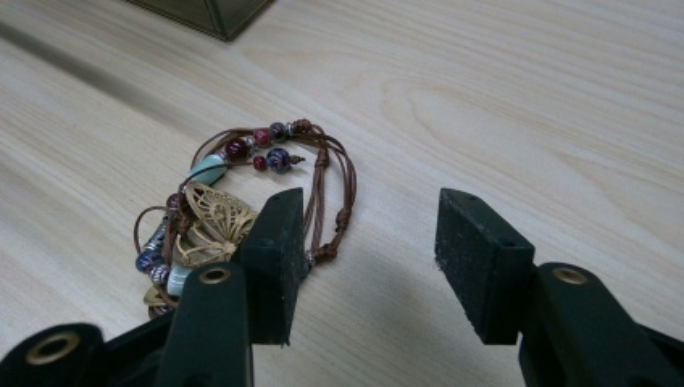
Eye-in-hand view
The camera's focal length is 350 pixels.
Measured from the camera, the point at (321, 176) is 14.5 cm away.
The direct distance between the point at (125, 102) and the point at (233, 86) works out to 5.2 cm.
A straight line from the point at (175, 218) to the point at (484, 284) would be 10.7 cm long.
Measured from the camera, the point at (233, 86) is 17.2 cm away.
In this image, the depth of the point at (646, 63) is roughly 17.3 cm.
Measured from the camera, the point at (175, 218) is 12.8 cm away.
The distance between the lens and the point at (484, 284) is 7.1 cm.
